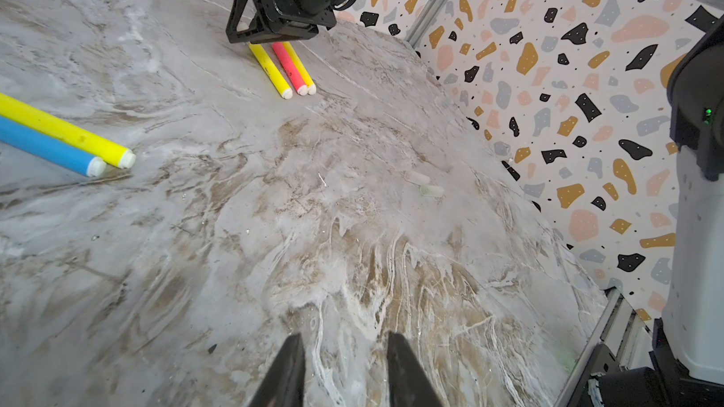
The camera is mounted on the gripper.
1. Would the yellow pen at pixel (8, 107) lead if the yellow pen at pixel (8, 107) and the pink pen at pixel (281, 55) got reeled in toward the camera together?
yes
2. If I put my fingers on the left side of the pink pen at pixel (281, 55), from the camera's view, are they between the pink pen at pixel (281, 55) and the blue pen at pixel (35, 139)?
yes
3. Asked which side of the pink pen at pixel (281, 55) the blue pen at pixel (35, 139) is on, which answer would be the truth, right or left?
left
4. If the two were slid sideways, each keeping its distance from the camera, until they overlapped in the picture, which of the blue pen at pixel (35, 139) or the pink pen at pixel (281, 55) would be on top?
the blue pen
